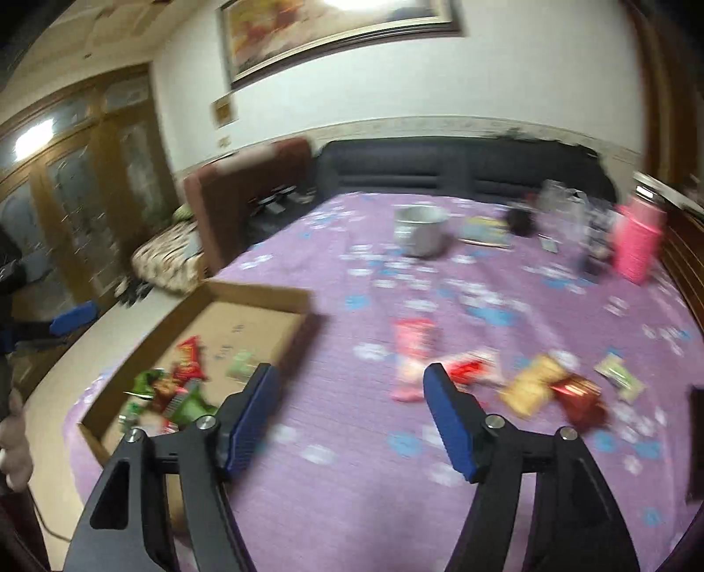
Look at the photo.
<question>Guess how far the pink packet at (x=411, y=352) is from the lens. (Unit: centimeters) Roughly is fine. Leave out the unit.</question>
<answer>25</answer>
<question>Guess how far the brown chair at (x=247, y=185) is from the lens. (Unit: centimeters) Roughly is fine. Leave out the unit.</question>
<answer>134</answer>
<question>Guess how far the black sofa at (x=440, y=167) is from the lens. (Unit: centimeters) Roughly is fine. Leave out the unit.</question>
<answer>127</answer>
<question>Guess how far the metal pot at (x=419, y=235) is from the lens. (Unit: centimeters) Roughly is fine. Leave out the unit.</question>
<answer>39</answer>
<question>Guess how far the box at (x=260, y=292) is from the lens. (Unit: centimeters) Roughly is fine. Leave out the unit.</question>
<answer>35</answer>
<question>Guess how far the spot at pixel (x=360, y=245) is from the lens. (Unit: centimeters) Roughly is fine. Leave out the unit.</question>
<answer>48</answer>
